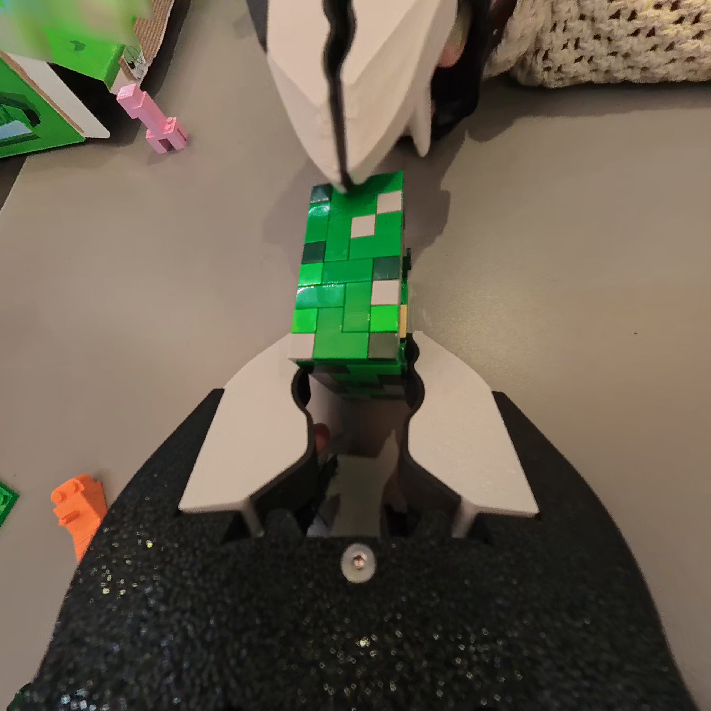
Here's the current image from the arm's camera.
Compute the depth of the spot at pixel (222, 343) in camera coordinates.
~171 millimeters
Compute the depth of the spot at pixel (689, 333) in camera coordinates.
~125 millimeters
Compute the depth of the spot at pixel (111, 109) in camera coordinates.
~277 millimeters
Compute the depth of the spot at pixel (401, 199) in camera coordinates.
~95 millimeters
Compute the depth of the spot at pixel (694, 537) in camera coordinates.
~105 millimeters
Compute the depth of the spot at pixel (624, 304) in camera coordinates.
~134 millimeters
